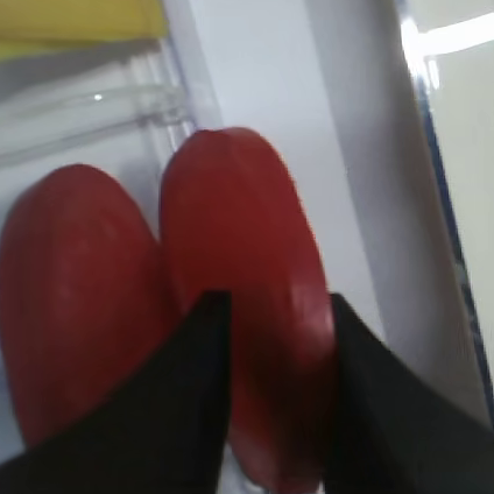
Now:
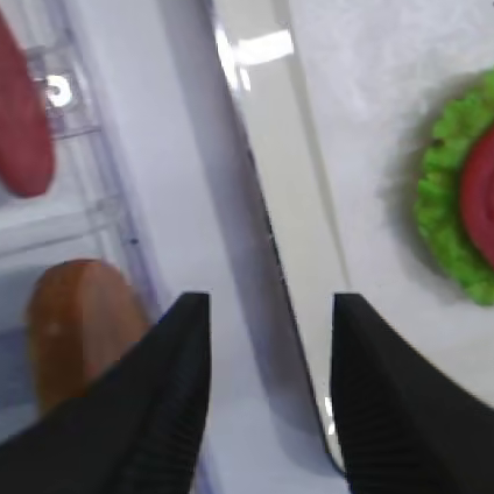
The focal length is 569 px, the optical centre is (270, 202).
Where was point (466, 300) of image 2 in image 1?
out of view
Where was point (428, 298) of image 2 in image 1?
out of view
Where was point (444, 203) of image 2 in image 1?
out of view
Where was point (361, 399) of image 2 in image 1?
on the gripper
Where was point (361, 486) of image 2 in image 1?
on the gripper
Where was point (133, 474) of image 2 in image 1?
on the gripper
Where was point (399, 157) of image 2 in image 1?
out of view
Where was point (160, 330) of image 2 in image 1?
on the gripper
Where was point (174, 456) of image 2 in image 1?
on the gripper
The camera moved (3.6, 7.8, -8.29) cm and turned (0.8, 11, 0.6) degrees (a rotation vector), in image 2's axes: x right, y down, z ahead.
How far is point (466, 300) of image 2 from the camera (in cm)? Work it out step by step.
Same point in image 1: out of view, so can't triangulate
Depth by eye ≈ 28.0 cm
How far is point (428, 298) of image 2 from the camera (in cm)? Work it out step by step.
Same point in image 1: out of view, so can't triangulate
Depth by eye ≈ 27.8 cm
